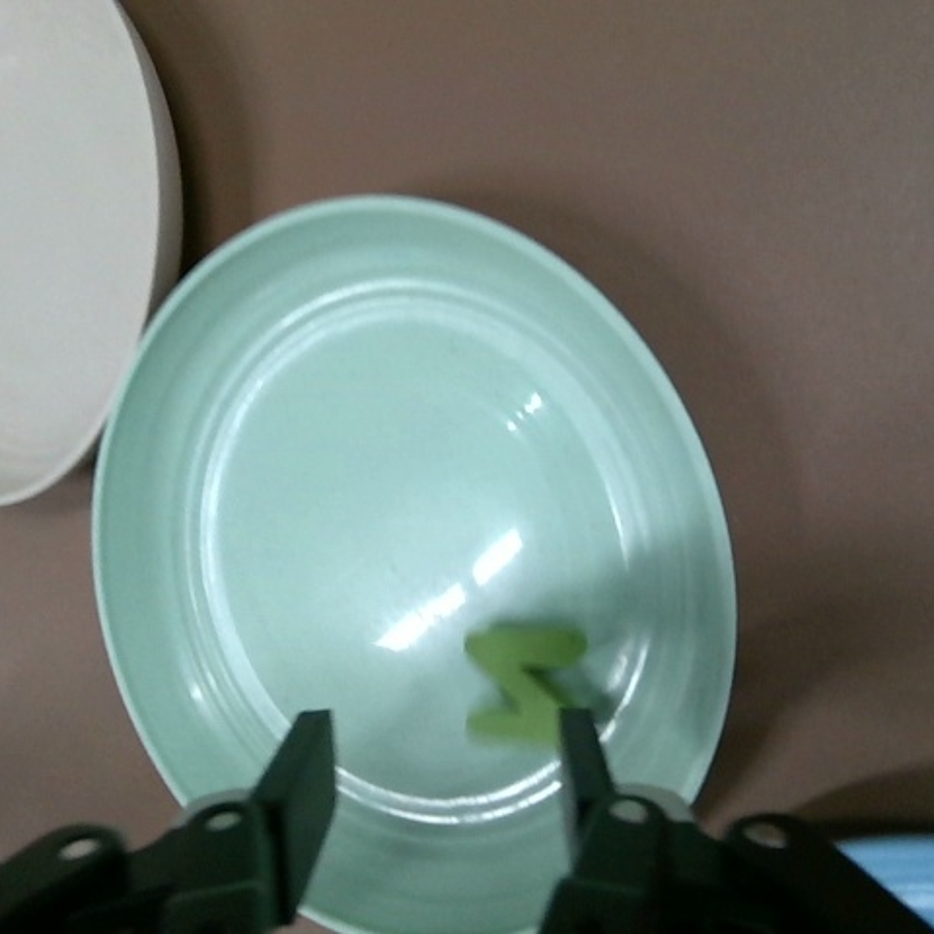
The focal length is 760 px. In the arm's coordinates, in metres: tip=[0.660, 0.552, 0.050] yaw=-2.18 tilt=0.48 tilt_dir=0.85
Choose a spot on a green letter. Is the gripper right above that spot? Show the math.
Green letter: at (526, 683)
Where the gripper would land: (517, 689)
Offset right in the picture ≈ 0.002 m
Offset up in the picture ≈ 0.002 m
Picture right, in the arm's axes = (cos(yaw), sin(yaw)) = (cos(-2.18), sin(-2.18)) = (-0.572, -0.820)
Picture up, in the arm's axes = (-sin(yaw), cos(yaw)) = (0.820, -0.572)
Move = offset right · picture right + offset up · picture up = 0.002 · (-0.572, -0.820) + 0.002 · (0.820, -0.572) = (0.000, -0.003) m
Goal = tip + move = (0.660, 0.552) + (0.000, -0.003) = (0.660, 0.549) m
Length of the move = √(0.000² + (-0.003)²) = 0.003 m
Lined up (within 0.02 m)? 0.003 < 0.02, so yes
